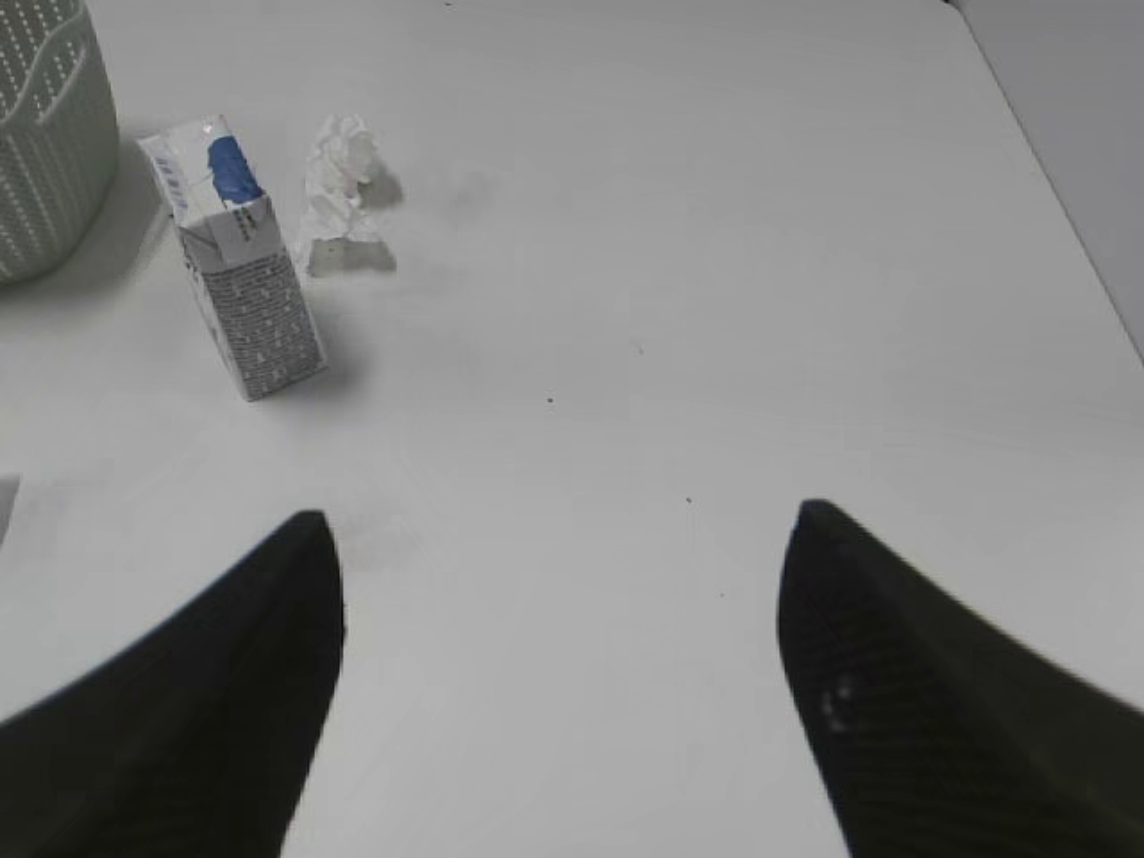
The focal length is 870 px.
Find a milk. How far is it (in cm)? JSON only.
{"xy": [238, 263], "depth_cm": 34.3}
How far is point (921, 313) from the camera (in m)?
0.446
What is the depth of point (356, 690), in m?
0.322
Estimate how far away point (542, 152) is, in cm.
51.8
